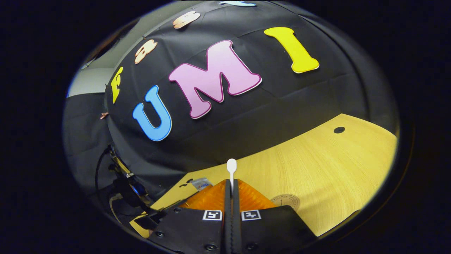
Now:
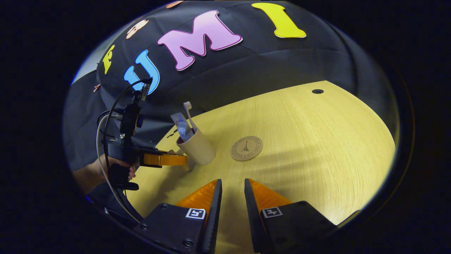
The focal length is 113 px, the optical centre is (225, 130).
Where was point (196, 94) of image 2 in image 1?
[212, 147]
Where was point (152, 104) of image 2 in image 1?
[162, 150]
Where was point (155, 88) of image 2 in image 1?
[167, 135]
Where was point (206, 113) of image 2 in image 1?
[222, 165]
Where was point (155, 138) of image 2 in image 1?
[164, 183]
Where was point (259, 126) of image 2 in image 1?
[292, 184]
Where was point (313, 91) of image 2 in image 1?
[334, 130]
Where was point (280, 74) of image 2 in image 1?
[300, 118]
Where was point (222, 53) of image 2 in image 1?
[241, 98]
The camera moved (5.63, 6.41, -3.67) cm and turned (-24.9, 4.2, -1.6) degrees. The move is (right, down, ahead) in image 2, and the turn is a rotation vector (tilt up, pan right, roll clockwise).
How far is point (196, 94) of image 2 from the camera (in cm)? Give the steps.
In image 1: (212, 147)
Lens distortion: too large to triangulate
Estimated depth ≈ 58.6 cm
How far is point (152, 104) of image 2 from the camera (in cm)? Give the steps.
In image 1: (162, 150)
Lens distortion: too large to triangulate
Estimated depth ≈ 64.6 cm
